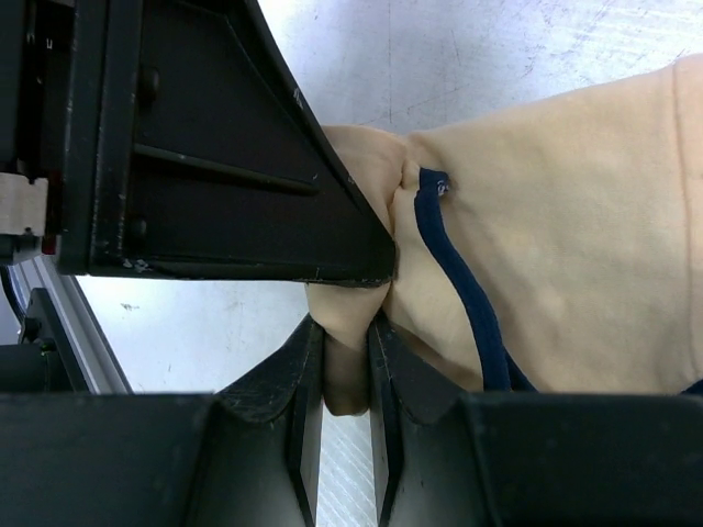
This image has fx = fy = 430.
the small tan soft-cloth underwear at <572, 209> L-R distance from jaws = right 6 centimetres
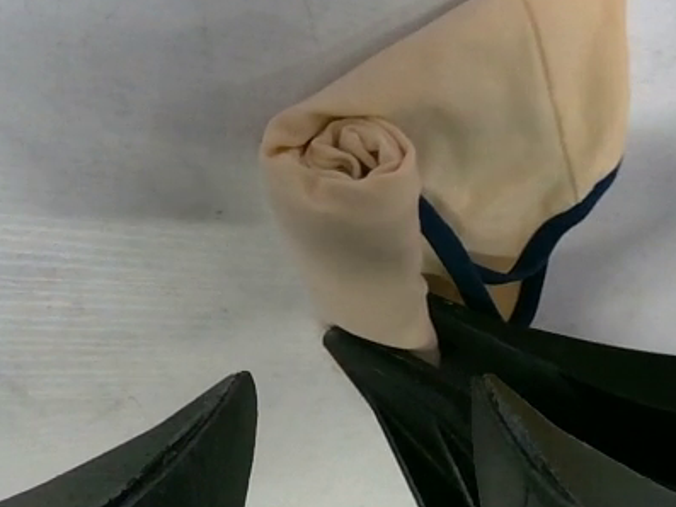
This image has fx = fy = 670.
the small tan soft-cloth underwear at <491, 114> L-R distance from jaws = right 3 centimetres
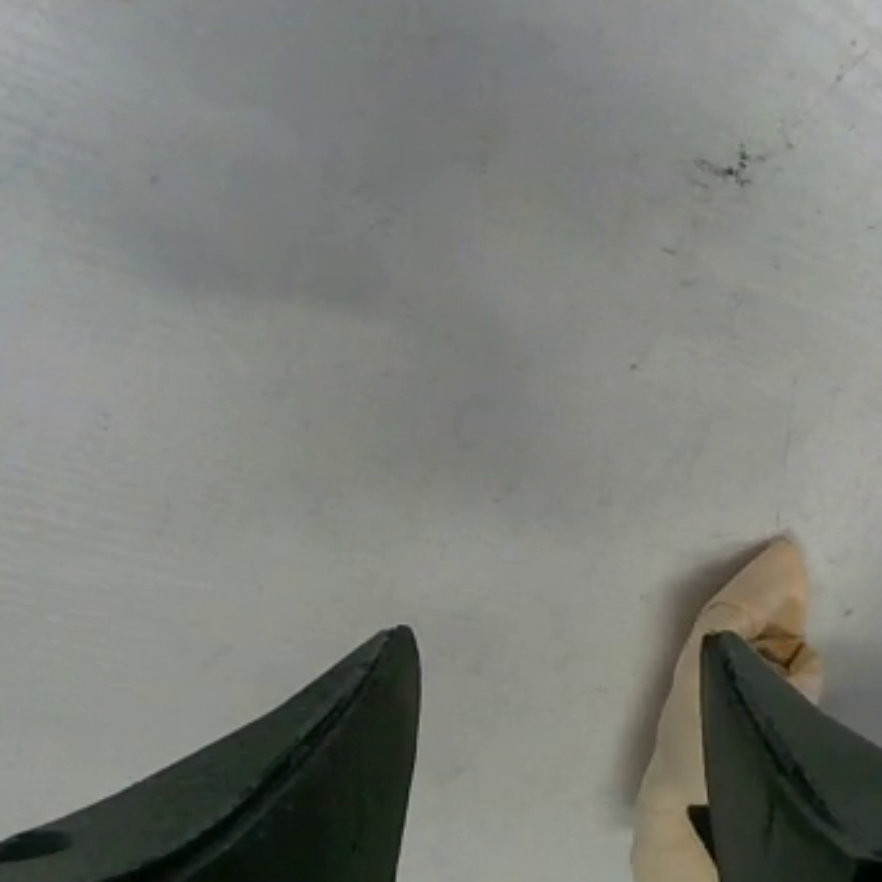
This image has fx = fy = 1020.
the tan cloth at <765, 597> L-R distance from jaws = right 5 centimetres
